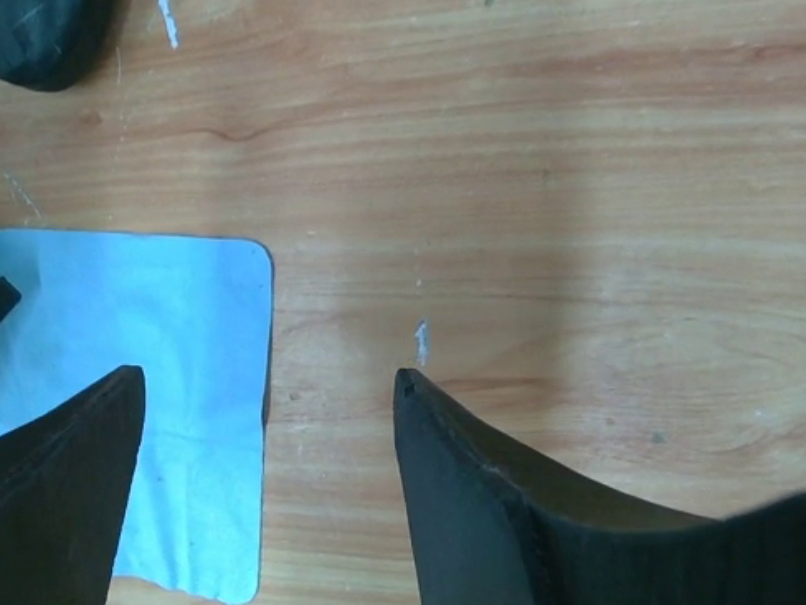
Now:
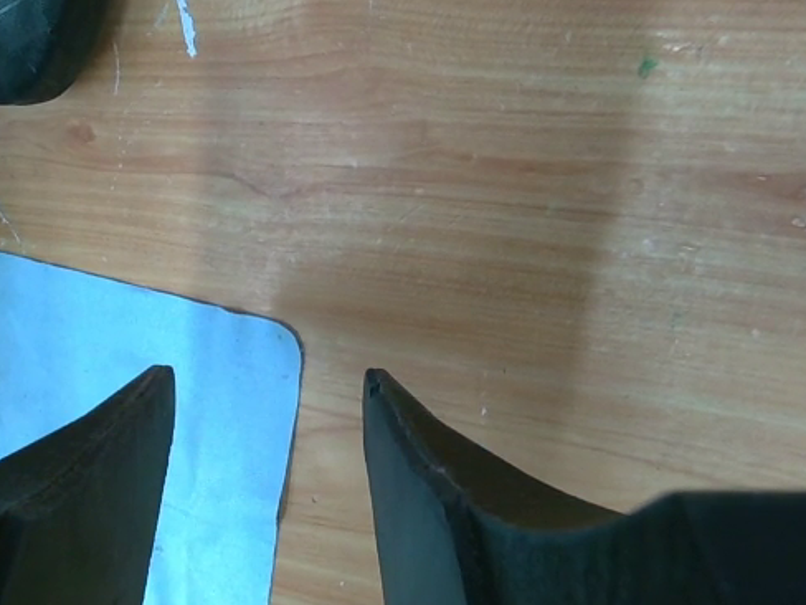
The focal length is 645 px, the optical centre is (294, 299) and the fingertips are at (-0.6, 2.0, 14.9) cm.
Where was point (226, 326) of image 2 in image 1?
[210, 253]
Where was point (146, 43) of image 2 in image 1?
[140, 43]
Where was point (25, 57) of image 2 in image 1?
[54, 41]
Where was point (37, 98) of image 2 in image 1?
[61, 81]
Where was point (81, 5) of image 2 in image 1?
[94, 5]
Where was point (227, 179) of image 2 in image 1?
[204, 133]
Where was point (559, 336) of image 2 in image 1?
[465, 207]
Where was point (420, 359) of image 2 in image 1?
[363, 248]
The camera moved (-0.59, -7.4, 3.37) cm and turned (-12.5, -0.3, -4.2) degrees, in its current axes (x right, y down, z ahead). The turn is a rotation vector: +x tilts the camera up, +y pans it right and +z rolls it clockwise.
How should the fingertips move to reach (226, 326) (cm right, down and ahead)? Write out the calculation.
Same point in image 1: (210, 253)
Lens distortion: small
Corrected for the turn = (210, 253) rotated by (12.5, 0.3, 4.2) degrees = (219, 101)
Parallax in y = 101 − 326 = -225 px
Pixels from centre = 101 − 299 = -198 px
Depth = (focal length × move down − pixels from centre × move ahead) / parallax = (645 × (-7.4) − (-198) × 3.37) / (-225) = (-4773 − (-667.26)) / (-225) = -4105.74 / (-225) = 18.2 cm
Right of the camera = (x − centre x) × depth / focal length = (226 − 294) × 18.2 / 645 = -1.9 cm
Down from the camera = (y − centre y) × depth / focal length = (326 − 299) × 18.2 / 645 = 0.8 cm
From the fingertips = (right, down, depth) − fingertips = (-1.9, 0.8, 18.2) − (-0.6, 2.0, 14.9) = (-1.3, -1.2, 3.3) cm
Is that point where the fingertips would close? no
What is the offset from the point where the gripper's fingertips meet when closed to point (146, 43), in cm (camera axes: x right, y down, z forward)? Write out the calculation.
Same point in image 1: (140, 43)
Lens distortion: small
Corrected for the turn = (140, 43) rotated by (12.5, 0.3, 4.2) degrees = (152, -150)
Parallax in y = -150 − 43 = -193 px
Pixels from centre = -150 − 299 = -449 px
Depth = (focal length × move down − pixels from centre × move ahead) / parallax = (645 × (-7.4) − (-449) × 3.37) / (-193) = (-4773 − (-1513.13)) / (-193) = -3259.87 / (-193) = 16.9 cm
Right of the camera = (x − centre x) × depth / focal length = (146 − 294) × 16.9 / 645 = -3.9 cm
Down from the camera = (y − centre y) × depth / focal length = (43 − 299) × 16.9 / 645 = -6.7 cm
From the fingertips = (right, down, depth) − fingertips = (-3.9, -6.7, 16.9) − (-0.6, 2.0, 14.9) = (-3.3, -8.7, 2.0) cm
Is that point where the fingertips would close? no
